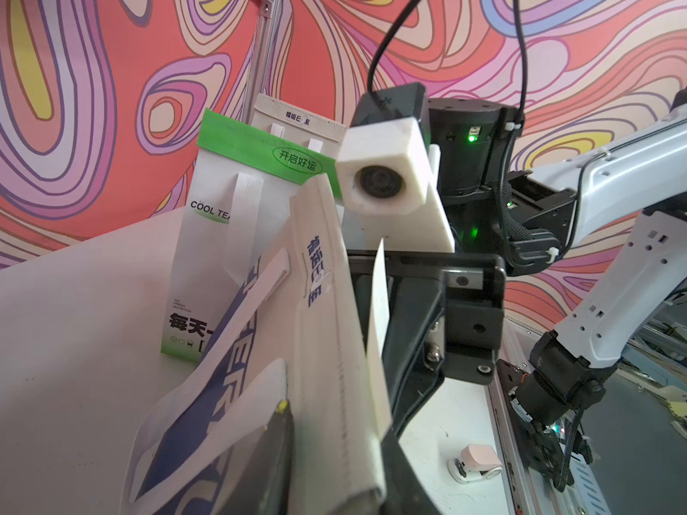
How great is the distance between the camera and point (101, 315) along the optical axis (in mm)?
357

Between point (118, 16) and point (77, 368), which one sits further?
point (118, 16)

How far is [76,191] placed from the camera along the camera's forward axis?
42.5cm

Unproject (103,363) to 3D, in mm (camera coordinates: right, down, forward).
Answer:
(-274, 113, 312)

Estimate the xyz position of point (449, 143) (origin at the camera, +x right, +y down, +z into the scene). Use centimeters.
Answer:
(7.2, -7.3, 20.1)

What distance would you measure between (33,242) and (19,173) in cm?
9.8

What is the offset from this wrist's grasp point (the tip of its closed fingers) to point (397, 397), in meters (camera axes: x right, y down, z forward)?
(0.030, 0.009, 0.034)

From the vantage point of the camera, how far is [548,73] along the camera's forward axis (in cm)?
57.9

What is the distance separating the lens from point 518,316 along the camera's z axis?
77.8 centimetres

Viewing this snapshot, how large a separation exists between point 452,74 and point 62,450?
80.2cm

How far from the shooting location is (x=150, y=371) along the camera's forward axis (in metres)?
0.33

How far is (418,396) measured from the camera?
0.510 feet

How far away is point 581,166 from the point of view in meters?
0.28

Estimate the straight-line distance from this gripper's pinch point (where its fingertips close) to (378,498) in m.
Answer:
0.04

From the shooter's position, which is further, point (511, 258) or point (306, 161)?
point (306, 161)

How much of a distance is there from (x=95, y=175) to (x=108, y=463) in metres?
0.41

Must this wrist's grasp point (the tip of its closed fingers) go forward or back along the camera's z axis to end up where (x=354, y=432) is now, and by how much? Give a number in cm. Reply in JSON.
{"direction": "back", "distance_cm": 1.7}

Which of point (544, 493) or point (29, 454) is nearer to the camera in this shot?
point (29, 454)

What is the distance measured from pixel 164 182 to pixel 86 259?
226mm

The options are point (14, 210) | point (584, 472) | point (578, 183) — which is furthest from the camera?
point (584, 472)

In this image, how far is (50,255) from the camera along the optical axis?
0.40m

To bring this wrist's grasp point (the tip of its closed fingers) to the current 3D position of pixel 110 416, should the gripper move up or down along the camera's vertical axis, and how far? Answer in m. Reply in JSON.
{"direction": "down", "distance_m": 0.101}

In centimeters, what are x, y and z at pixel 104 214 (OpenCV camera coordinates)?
(-42.4, -7.2, 48.2)

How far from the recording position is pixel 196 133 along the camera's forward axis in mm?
621

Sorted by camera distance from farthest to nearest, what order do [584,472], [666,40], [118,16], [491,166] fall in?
1. [666,40]
2. [584,472]
3. [118,16]
4. [491,166]

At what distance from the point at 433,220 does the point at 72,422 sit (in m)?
0.36

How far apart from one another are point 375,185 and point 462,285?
0.08 metres
